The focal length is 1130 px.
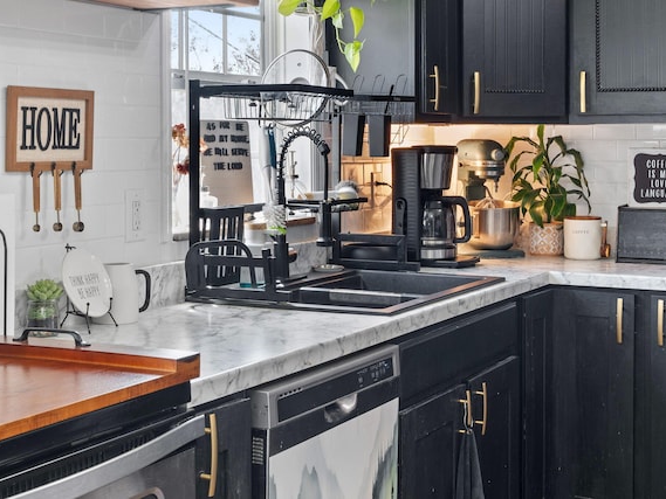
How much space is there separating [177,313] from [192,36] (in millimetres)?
927

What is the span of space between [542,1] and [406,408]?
1.96 metres

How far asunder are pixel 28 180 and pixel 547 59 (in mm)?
2268

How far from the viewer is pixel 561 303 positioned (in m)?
4.03

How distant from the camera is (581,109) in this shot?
14.1 feet

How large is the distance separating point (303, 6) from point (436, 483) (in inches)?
65.1

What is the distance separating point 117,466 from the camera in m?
1.85

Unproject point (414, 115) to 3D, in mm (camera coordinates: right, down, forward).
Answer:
(289, -474, 3996)

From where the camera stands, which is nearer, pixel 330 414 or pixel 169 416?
pixel 169 416

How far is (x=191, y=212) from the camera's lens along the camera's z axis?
3292 millimetres

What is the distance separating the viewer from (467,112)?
14.1 ft

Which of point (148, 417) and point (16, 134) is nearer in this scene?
point (148, 417)

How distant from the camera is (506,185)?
482 centimetres

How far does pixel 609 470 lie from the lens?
405cm

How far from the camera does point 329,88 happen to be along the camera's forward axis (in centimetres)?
341

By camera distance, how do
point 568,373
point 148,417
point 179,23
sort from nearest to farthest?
point 148,417, point 179,23, point 568,373

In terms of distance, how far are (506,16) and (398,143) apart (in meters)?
0.63

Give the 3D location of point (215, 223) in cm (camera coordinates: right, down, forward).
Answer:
(-35, -8, 334)

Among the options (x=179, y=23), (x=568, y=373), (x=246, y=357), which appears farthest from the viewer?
(x=568, y=373)

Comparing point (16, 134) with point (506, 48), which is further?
point (506, 48)

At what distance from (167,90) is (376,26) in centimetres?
115

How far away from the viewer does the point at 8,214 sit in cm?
243

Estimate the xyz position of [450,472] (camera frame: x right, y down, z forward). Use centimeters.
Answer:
(34, 65, 328)
